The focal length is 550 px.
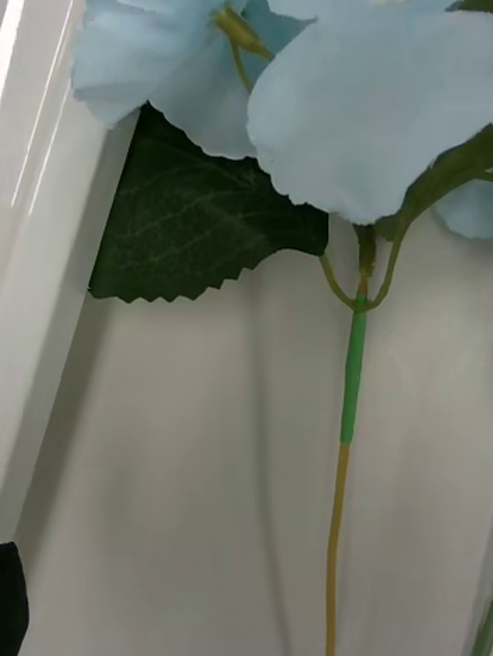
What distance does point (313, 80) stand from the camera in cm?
8.3

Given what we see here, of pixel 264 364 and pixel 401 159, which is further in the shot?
pixel 264 364

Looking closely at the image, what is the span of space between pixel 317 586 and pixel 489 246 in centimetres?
14.0

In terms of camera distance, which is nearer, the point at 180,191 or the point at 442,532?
the point at 180,191

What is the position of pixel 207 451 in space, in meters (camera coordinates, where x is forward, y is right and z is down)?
(0.188, -0.013, 0.041)

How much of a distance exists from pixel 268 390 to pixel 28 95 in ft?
0.377

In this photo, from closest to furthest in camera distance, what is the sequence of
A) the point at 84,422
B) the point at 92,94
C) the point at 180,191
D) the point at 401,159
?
the point at 401,159, the point at 92,94, the point at 180,191, the point at 84,422

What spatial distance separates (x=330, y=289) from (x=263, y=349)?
3.0cm

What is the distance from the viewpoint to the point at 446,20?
7.4 centimetres

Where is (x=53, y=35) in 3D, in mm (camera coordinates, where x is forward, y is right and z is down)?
(145, -52, -80)

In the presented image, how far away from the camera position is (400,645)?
223mm

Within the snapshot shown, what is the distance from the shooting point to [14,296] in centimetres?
13.0

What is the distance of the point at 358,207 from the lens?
3.01 inches

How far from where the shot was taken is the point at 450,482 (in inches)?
8.26

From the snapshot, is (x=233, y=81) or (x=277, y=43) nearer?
(x=277, y=43)

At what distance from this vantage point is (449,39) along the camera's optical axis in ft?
0.242

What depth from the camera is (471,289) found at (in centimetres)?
19.2

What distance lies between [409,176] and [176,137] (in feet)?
0.273

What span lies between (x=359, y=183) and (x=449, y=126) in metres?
0.014

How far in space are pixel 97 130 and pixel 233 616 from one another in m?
0.173

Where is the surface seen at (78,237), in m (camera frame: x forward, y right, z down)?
(0.131, -0.040, -0.022)

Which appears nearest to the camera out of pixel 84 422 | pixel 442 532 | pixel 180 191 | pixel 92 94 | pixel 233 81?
pixel 92 94

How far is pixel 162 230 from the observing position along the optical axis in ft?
0.459
